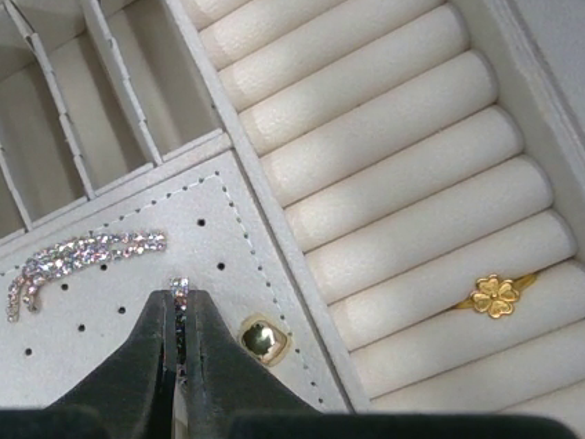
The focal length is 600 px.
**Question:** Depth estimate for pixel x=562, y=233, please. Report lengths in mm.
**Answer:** about 153 millimetres

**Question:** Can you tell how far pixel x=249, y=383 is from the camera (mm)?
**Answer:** about 86 millimetres

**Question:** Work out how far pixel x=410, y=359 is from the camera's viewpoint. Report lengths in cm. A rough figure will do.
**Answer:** about 15 centimetres

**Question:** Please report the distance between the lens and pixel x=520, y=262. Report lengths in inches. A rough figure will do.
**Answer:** about 6 inches

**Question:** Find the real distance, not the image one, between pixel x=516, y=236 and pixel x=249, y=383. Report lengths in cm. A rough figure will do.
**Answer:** about 9 centimetres

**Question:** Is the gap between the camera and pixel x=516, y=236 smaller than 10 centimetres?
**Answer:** no

